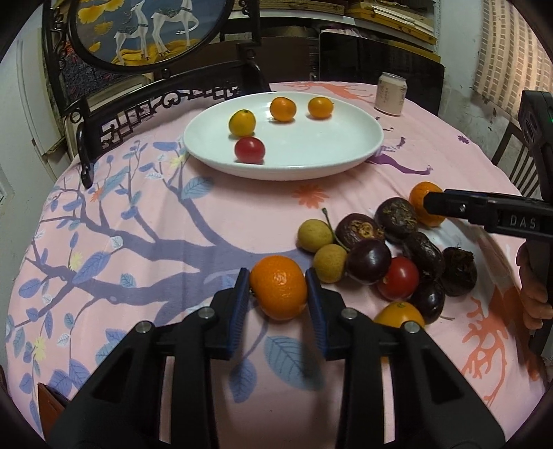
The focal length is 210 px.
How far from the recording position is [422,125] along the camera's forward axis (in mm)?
343

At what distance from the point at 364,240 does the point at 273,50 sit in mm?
1115

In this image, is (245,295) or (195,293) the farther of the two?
(195,293)

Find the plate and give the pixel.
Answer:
[359,152]

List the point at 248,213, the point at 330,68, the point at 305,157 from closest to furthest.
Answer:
the point at 248,213
the point at 305,157
the point at 330,68

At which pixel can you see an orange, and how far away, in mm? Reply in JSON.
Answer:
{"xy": [279, 287], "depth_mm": 106}

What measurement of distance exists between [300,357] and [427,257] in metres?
0.104

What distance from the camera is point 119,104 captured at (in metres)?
0.248

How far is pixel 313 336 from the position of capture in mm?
115

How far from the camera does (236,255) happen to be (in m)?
0.153

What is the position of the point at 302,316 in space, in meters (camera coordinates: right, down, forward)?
(0.016, 0.062, 0.124)

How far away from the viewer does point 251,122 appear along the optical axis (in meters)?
0.247

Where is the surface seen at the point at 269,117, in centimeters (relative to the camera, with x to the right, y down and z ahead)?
(-1.1, -16.1, 31.1)

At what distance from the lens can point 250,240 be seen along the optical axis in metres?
0.163

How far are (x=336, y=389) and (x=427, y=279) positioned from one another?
0.093m

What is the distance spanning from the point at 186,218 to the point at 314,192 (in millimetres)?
120

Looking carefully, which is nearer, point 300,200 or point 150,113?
point 300,200

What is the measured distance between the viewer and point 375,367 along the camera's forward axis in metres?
0.048

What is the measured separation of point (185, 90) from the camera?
321mm
